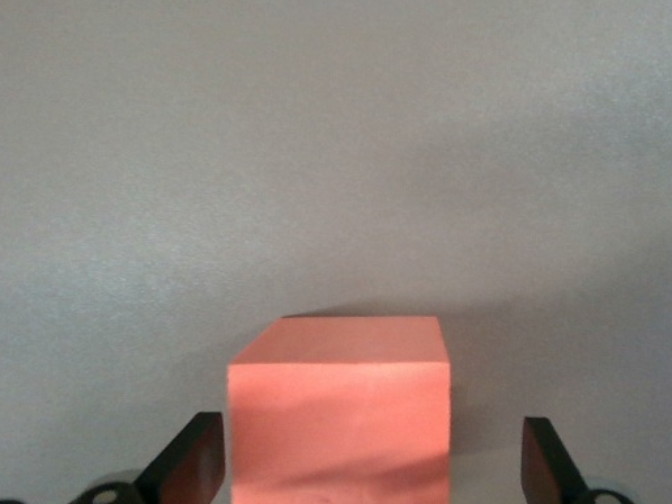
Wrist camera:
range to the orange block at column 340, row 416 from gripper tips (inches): 1.1
